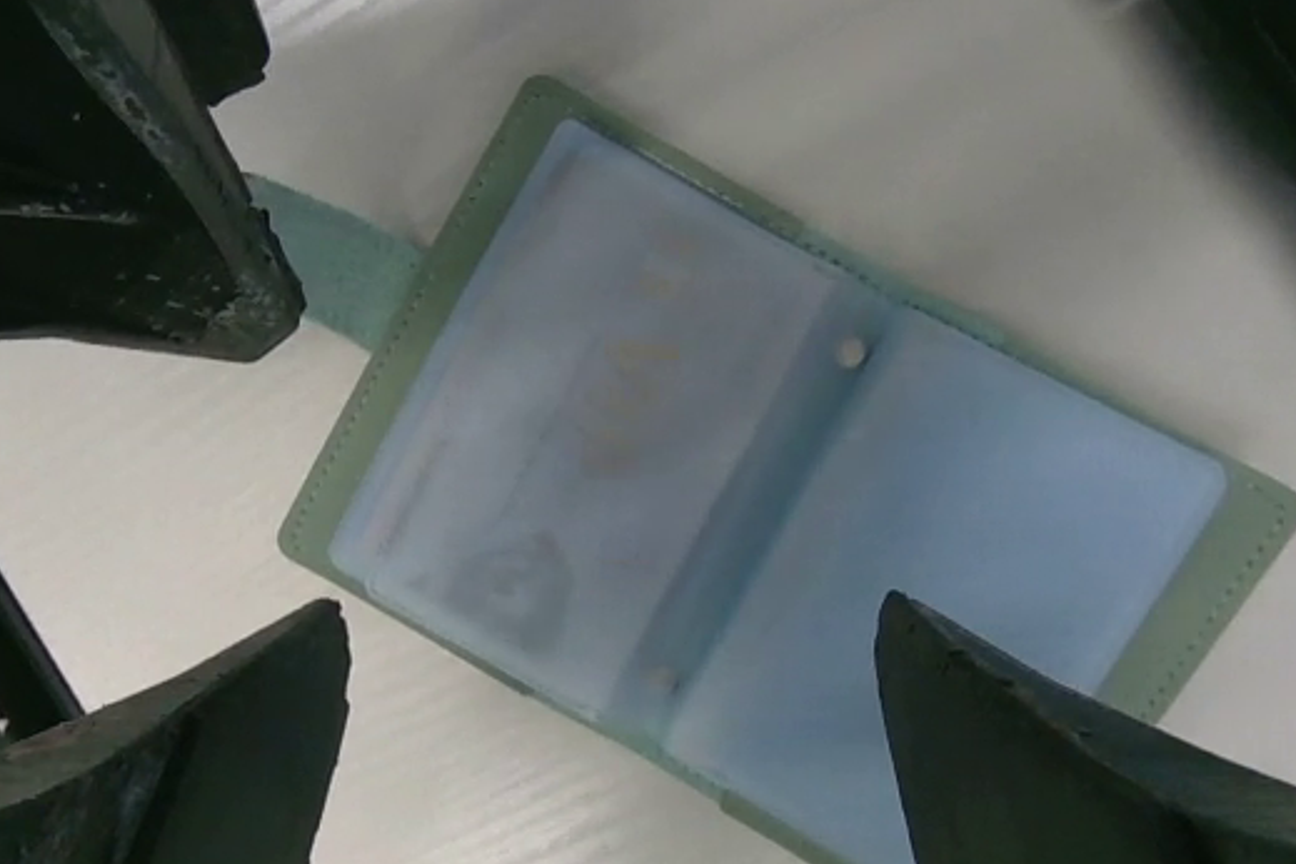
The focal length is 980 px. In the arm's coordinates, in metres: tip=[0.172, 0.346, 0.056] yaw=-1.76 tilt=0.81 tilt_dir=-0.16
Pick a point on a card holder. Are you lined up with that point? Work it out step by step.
Card holder: pixel (765, 503)
Where the gripper would land if it went straight down: (622, 584)
Gap right in the picture ≈ 0.027 m
Gap up in the picture ≈ 0.015 m
Picture right, in the arm's axes = (cos(yaw), sin(yaw)) = (cos(-1.76), sin(-1.76)) = (-0.188, -0.982)
Picture up, in the arm's axes = (-sin(yaw), cos(yaw)) = (0.982, -0.188)
Move = gap right · picture right + gap up · picture up = 0.027 · (-0.188, -0.982) + 0.015 · (0.982, -0.188) = (0.010, -0.029) m
New position = tip + move = (0.172, 0.346) + (0.010, -0.029) = (0.182, 0.317) m
Length of the move = √(0.010² + (-0.029)²) = 0.031 m
Lined up (within 0.02 m)? 0.031 ≥ 0.02, so no
